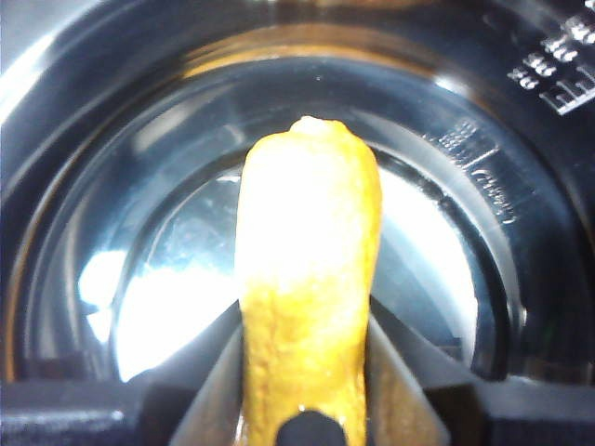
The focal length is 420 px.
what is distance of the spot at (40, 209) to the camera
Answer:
0.132 metres
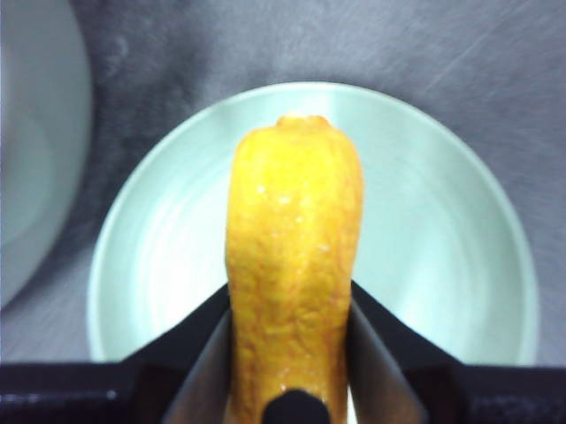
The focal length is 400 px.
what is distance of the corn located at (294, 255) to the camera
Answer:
0.091 metres
